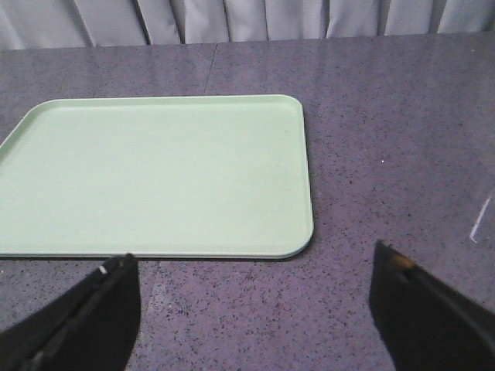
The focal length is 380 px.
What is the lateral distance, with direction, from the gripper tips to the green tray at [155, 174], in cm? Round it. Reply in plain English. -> In the left-right direction, the green tray at [155, 174] is displaced from the claw by 11 cm to the left.
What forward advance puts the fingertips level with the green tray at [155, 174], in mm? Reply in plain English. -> Depth-wise, along the approach, the green tray at [155, 174] lies in front of the fingers by 306 mm.
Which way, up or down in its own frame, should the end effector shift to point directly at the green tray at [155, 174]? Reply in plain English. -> In the gripper's frame, pointing straight at the green tray at [155, 174] requires the gripper to move down.
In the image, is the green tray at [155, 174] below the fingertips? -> No.
